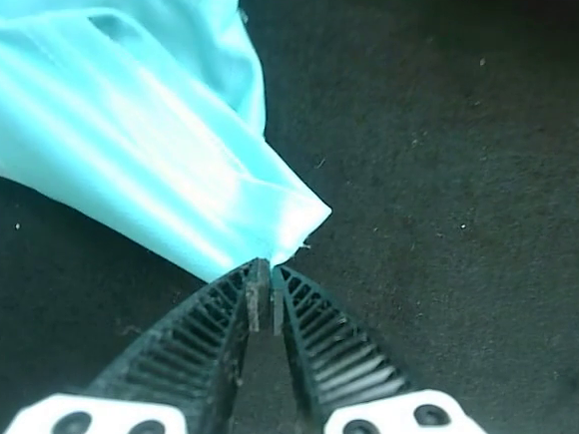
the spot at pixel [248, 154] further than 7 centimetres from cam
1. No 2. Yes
2
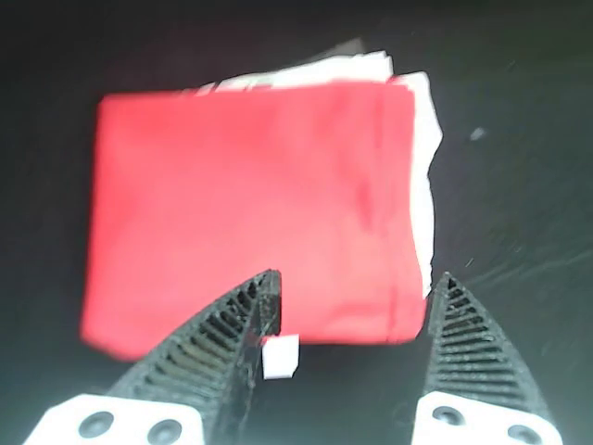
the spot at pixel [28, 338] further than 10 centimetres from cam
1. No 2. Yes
2
